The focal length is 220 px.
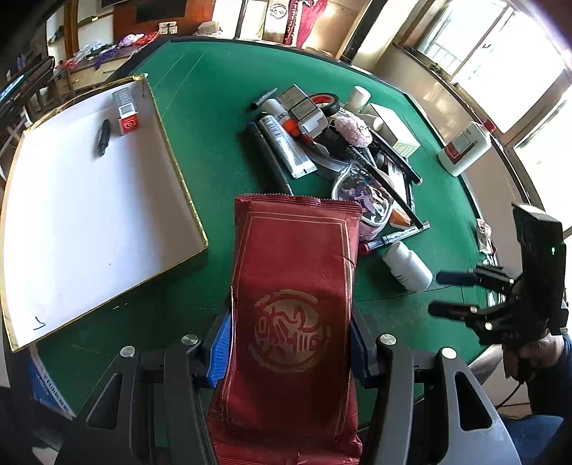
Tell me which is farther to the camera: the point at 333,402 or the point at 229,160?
the point at 229,160

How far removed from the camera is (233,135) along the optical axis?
255 mm

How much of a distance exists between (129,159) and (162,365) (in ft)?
0.773

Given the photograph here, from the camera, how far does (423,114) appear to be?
0.528m

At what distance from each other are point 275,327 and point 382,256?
183mm

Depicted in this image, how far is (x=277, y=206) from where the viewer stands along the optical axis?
0.114 m

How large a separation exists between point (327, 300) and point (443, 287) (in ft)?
0.903

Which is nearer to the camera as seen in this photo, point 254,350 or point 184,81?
point 254,350

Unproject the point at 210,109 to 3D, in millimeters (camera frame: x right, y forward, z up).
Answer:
(-113, 265, 194)

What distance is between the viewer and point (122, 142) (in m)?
0.196

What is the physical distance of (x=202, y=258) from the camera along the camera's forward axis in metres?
0.177

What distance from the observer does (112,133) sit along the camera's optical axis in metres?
0.194

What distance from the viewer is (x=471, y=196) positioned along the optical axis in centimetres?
41.4

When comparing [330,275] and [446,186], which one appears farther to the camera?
[446,186]

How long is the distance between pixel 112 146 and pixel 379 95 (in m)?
0.623

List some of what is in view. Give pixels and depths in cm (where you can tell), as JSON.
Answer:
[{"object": "white tray", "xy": [89, 200]}, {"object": "red foil packet", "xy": [293, 304], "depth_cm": 9.4}, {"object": "green table", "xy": [200, 82], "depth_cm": 28.9}]

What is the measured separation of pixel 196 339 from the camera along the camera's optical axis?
74 mm

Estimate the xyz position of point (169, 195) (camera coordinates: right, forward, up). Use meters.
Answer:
(-0.119, 0.198, 0.048)
